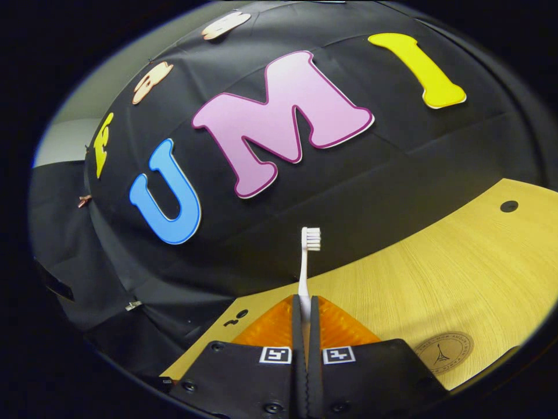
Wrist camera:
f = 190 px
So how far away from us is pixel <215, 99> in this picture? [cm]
around 37.0 cm

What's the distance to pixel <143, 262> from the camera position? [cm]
around 68.1 cm

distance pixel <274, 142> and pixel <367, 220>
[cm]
around 30.2 cm

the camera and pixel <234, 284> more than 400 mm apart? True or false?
true

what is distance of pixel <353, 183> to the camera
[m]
around 0.390 m

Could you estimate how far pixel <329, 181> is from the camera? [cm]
around 40.1 cm

